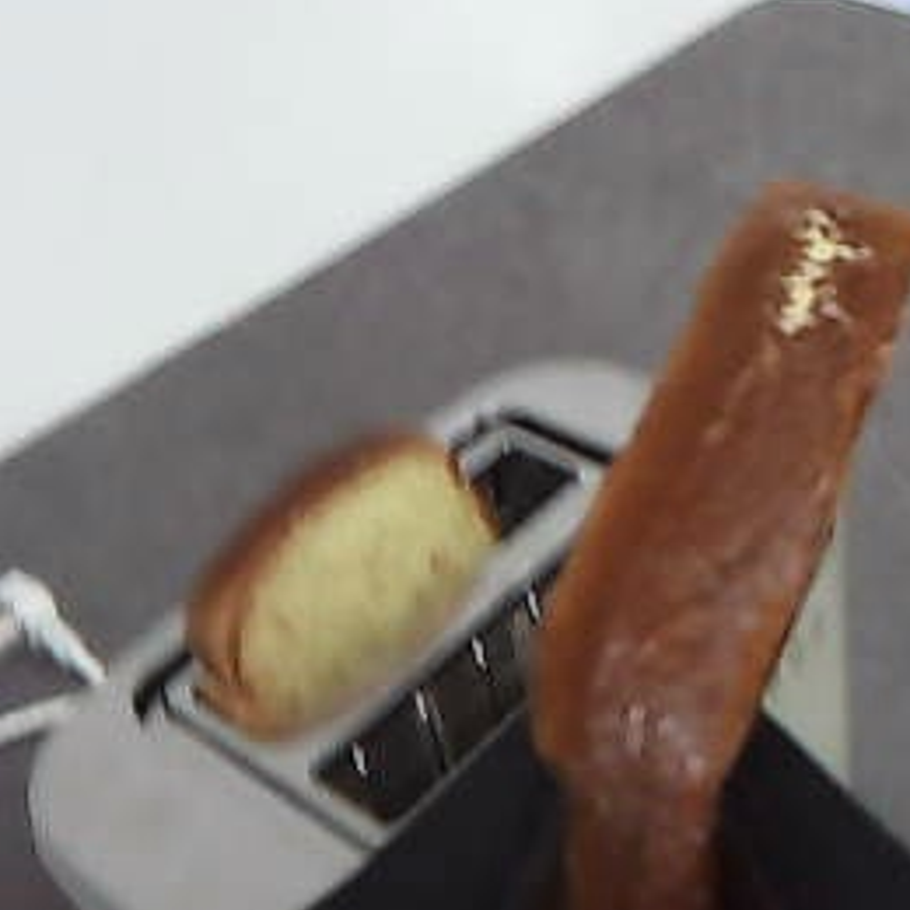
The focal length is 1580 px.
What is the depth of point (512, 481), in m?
0.540
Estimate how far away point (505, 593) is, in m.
0.488
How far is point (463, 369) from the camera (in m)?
0.885
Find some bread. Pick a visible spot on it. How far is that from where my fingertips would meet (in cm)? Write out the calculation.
Where the fingertips would meet: pixel (637, 729), depth ~ 13.3 cm
Bread: pixel (358, 561), depth ~ 47.5 cm
Forward = object depth - fingertip depth = 47.5 - 13.3 = 34.2 cm
Right of the fingertips ~ -8.4 cm
Down from the fingertips ~ 1.9 cm
Distance = sqrt(forward**2 + right**2 + down**2) = sqrt(34.2**2 + (-8.4)**2 + 1.9**2) = 35.3 cm
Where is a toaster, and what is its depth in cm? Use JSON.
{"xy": [187, 834], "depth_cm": 42.9}
